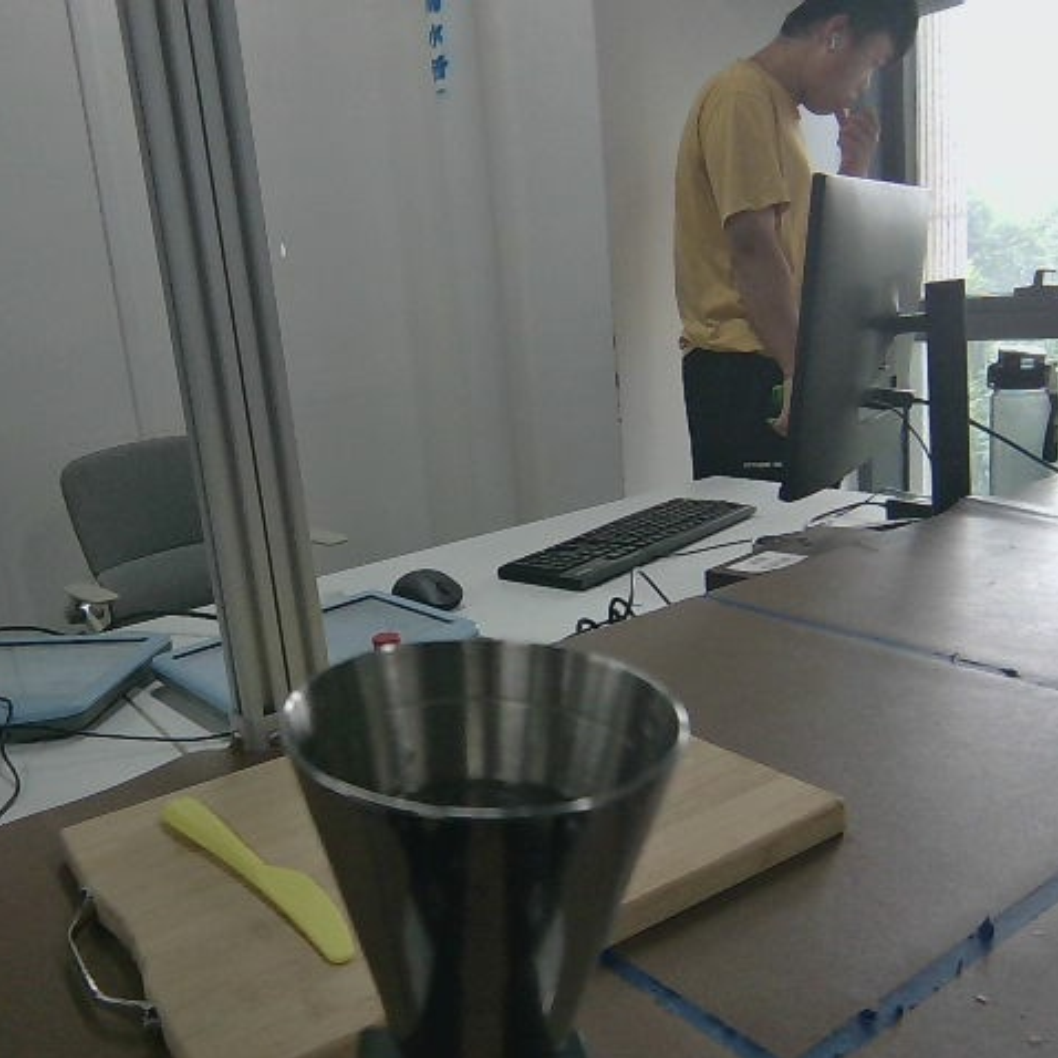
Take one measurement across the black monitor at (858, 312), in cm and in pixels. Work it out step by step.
True size: about 31.1 cm
Edge pixels: (841, 478), (872, 183)
Size in pixels = sqrt((872 - 841)^2 + (478 - 183)^2) = 297 px
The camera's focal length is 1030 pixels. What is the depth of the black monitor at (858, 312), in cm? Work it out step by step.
Distance from the camera = focal length * true size / size in pixels = 1030 * 31.1 / 297 = 107.9 cm
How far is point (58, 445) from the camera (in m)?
2.446
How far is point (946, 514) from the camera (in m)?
1.058
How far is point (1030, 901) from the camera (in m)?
0.437
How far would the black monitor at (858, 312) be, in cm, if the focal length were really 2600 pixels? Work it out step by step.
Distance from the camera = focal length * true size / size in pixels = 2600 * 31.1 / 297 = 272.3 cm
